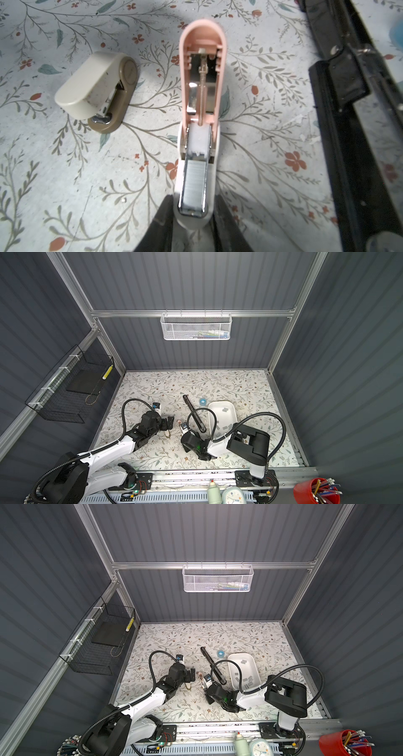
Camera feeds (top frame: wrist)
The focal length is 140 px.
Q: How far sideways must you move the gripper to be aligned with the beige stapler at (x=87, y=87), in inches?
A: Best guess: 3 inches to the left.
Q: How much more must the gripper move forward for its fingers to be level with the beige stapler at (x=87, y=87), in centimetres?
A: 3 centimetres in the pointing direction.
